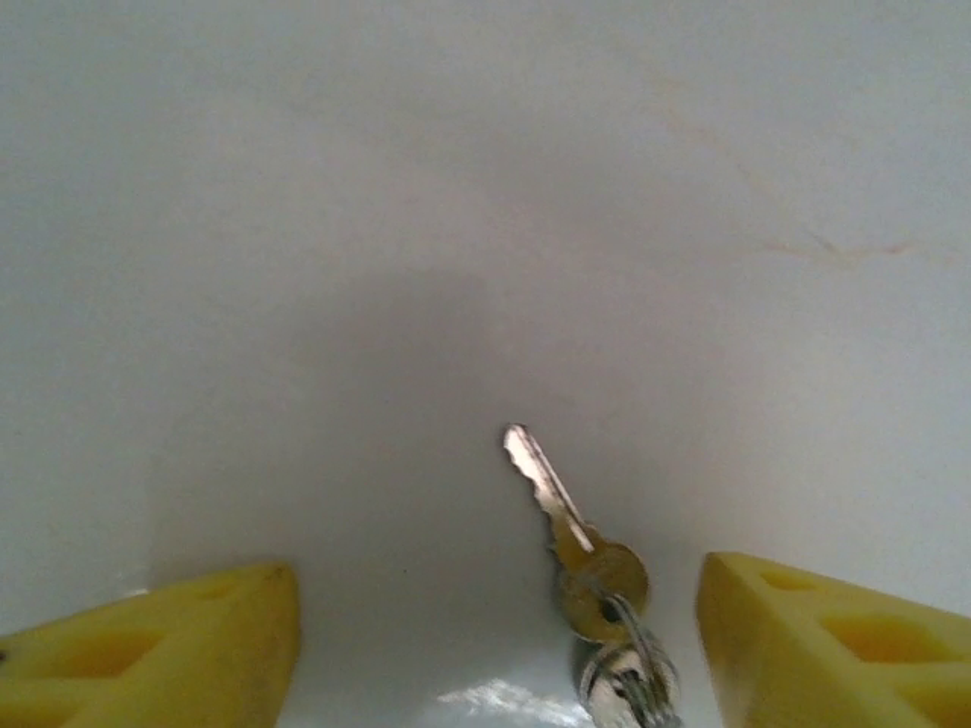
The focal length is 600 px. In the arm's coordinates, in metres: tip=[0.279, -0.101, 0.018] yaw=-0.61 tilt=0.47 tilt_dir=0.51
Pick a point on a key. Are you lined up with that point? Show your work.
Key: at (601, 567)
Where the gripper would land: (492, 578)
Offset right in the image ≈ 0.017 m
Offset up in the image ≈ 0.002 m
Image right, in the arm's axes = (cos(yaw), sin(yaw)) = (cos(-0.61), sin(-0.61)) = (0.820, -0.573)
Image up, in the arm's axes = (-sin(yaw), cos(yaw)) = (0.573, 0.820)
Move = offset right × image right + offset up × image up = 0.017 × (0.820, -0.573) + 0.002 × (0.573, 0.820) = (0.015, -0.008) m
Goal = tip + move = (0.279, -0.101) + (0.015, -0.008) = (0.294, -0.109) m
Length of the move = √(0.015² + (-0.008)²) = 0.017 m
Lined up (within 0.02 m)? 0.017 < 0.02, so yes
